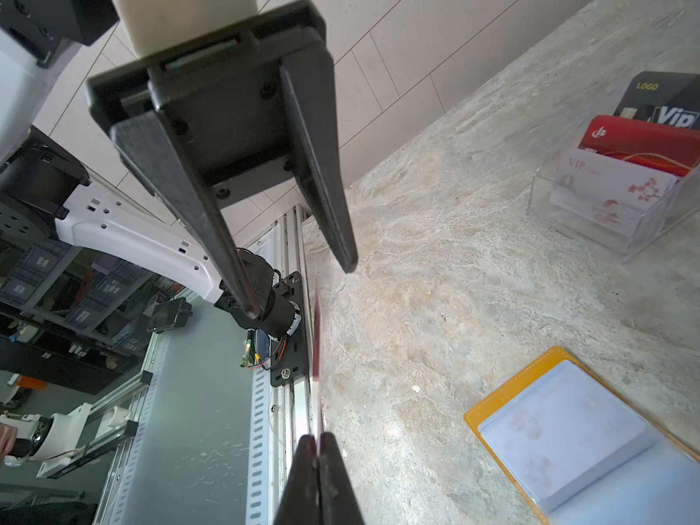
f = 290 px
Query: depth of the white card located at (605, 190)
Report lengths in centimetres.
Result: Its depth is about 31 cm.
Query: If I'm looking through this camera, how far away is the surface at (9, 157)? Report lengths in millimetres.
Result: 247 mm or so.
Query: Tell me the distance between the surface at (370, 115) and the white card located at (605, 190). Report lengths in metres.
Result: 0.43 m
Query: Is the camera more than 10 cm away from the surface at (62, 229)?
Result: Yes
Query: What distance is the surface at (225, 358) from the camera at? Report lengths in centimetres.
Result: Roughly 55 cm.
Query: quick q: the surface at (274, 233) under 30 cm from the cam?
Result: No
